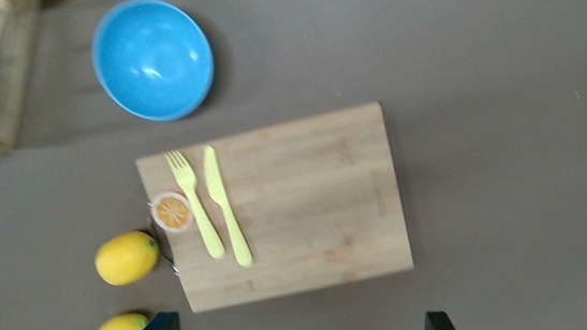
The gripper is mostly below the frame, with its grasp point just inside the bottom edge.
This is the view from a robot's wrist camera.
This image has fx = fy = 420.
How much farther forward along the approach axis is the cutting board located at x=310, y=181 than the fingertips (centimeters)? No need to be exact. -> 39 cm.
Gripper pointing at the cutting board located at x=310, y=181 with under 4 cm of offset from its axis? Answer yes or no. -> Yes.
